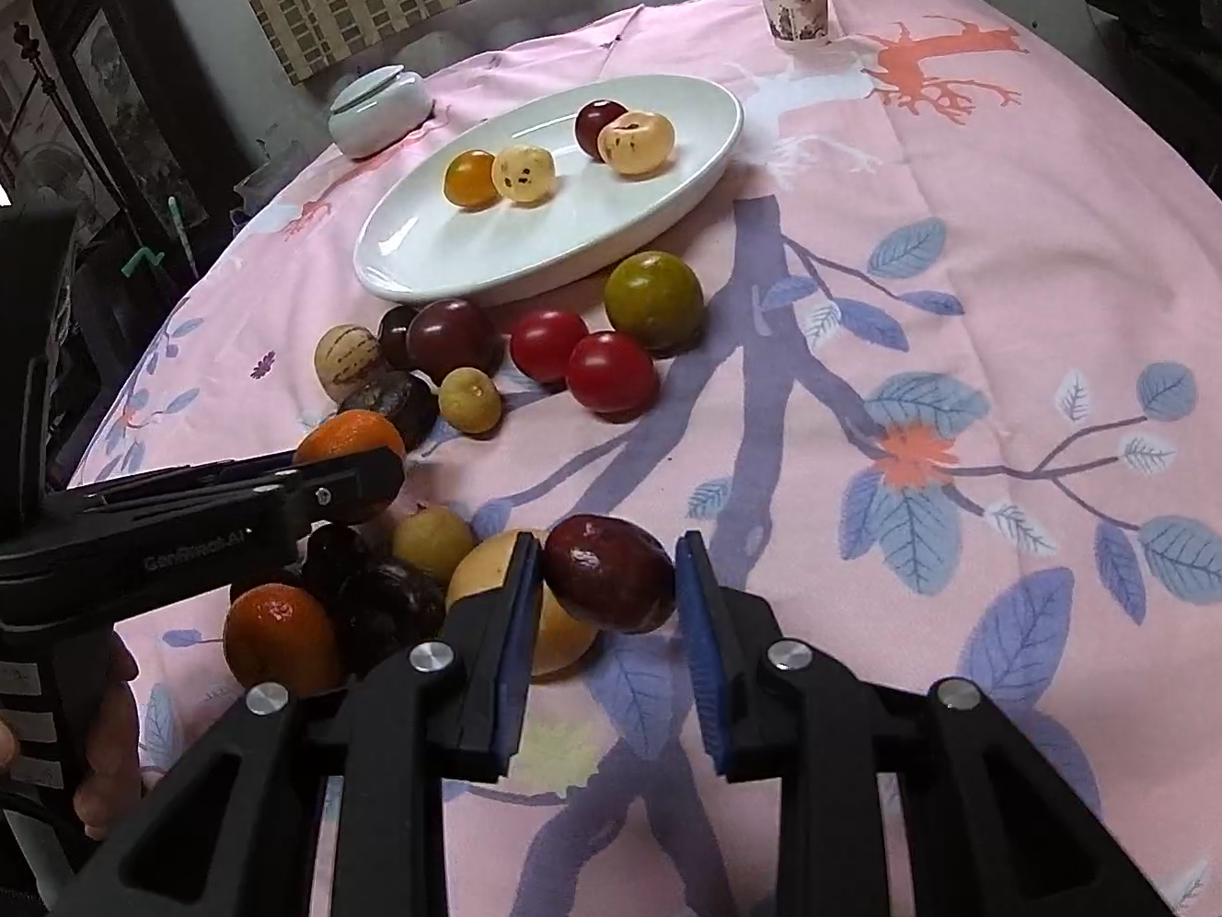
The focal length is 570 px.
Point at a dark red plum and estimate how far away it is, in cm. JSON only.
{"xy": [609, 572], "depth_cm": 11.4}
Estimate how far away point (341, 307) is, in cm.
35.5
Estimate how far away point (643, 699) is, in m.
0.142
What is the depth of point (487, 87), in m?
0.601
